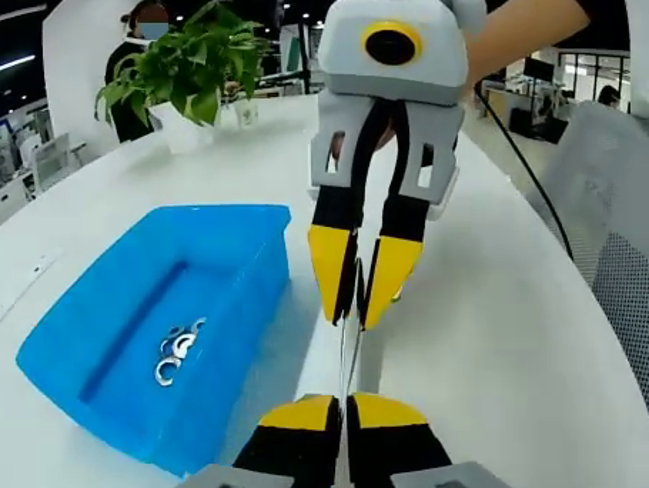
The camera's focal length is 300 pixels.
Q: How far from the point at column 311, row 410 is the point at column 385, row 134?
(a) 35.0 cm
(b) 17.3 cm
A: b
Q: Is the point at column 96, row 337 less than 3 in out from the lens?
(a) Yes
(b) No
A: b
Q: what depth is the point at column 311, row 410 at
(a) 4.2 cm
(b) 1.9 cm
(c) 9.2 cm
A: c
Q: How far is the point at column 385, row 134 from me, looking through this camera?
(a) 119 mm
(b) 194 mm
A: b
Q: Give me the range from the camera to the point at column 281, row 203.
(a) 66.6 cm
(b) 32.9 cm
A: b
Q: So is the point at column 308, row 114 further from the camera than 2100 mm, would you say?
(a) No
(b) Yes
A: a
